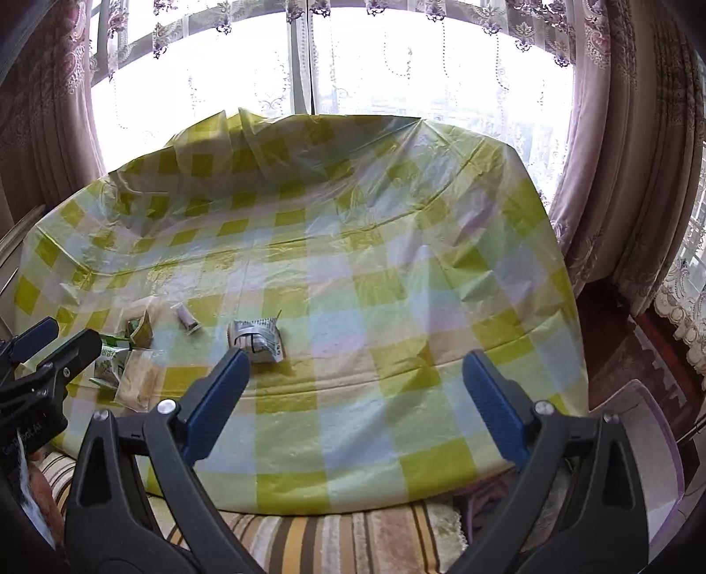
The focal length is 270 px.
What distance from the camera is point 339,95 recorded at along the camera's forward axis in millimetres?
669

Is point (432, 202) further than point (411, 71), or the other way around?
point (411, 71)

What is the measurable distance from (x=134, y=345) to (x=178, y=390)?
0.283 ft

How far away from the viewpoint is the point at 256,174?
1.804ft

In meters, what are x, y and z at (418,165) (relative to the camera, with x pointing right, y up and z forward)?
(0.110, 0.195, 0.447)

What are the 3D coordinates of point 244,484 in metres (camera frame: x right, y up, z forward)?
(-0.088, -0.164, 0.151)

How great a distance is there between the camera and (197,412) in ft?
0.218

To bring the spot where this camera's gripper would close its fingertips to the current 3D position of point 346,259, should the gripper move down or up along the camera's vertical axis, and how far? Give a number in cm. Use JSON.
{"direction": "up", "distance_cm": 5.8}

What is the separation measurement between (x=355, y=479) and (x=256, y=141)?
611 mm

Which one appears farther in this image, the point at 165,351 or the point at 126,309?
the point at 126,309

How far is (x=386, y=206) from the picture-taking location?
1.439 ft

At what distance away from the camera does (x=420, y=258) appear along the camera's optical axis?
349 mm

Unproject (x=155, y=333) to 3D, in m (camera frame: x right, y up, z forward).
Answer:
(-0.254, -0.073, 0.268)

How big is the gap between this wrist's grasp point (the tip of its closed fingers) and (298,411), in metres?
0.123

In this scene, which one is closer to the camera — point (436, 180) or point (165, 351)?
point (165, 351)

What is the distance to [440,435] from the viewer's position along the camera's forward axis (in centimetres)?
18.4

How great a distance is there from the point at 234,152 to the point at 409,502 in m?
0.655

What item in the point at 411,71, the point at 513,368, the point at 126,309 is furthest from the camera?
the point at 411,71

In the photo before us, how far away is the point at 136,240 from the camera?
0.451m

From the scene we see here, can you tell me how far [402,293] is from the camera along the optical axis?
310mm

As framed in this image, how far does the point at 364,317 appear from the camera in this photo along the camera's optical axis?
0.290 metres

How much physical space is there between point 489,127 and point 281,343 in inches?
34.74

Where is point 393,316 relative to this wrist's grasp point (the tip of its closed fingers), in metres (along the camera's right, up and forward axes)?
(0.038, -0.007, 0.157)

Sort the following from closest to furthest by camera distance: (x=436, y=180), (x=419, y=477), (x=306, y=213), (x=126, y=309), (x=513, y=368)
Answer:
1. (x=419, y=477)
2. (x=513, y=368)
3. (x=126, y=309)
4. (x=436, y=180)
5. (x=306, y=213)

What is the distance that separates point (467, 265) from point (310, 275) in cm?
20.1

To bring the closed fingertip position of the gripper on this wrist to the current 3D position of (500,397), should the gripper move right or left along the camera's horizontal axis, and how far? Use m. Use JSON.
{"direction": "right", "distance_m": 0.046}

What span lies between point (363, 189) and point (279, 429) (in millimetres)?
413
